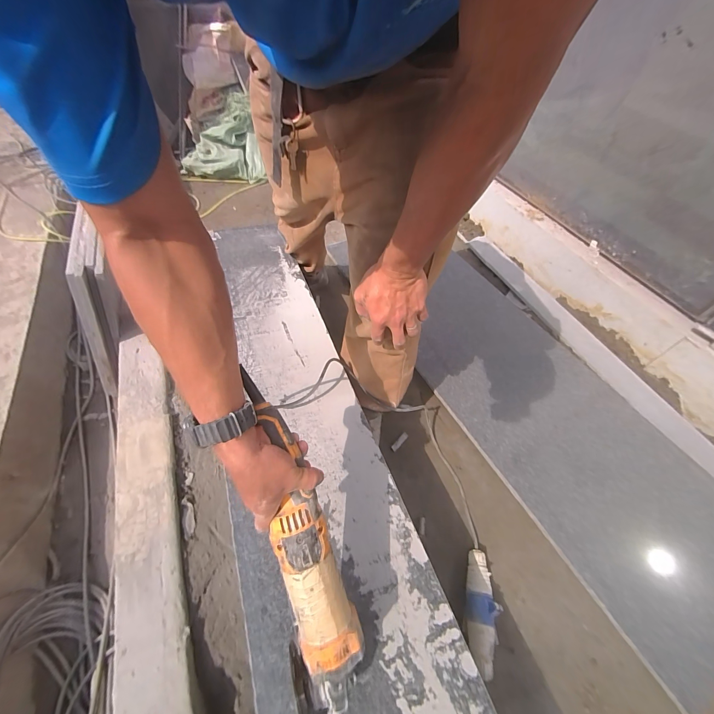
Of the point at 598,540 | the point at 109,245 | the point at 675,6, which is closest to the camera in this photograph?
the point at 109,245

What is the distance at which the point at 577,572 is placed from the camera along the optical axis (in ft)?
2.15

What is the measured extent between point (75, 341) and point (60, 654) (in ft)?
3.10

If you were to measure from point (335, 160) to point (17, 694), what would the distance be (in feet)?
3.78

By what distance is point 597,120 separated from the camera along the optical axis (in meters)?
0.99

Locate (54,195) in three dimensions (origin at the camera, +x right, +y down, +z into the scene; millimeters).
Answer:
(-1353, -724, 1418)

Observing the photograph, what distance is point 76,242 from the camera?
0.83 metres

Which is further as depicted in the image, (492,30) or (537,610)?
(537,610)

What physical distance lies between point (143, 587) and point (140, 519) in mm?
128

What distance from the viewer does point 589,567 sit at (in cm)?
65.5

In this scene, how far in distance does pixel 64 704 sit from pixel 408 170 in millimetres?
1167

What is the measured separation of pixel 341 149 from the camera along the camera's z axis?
1.547 ft

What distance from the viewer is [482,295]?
1180mm

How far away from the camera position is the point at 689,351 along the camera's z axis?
88.8 cm

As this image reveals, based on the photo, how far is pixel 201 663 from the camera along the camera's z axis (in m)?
0.57

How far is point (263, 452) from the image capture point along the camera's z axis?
0.34 m

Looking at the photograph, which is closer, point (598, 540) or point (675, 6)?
point (598, 540)

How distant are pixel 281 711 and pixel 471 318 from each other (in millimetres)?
1037

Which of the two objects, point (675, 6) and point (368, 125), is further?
point (675, 6)

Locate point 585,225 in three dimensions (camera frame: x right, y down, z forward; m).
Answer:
(0.810, -0.468, 1.127)

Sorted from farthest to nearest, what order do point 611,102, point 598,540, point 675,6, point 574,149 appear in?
1. point 574,149
2. point 611,102
3. point 675,6
4. point 598,540

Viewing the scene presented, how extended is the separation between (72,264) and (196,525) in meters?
0.69

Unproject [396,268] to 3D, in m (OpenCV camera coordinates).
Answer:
(0.053, -0.118, 0.422)
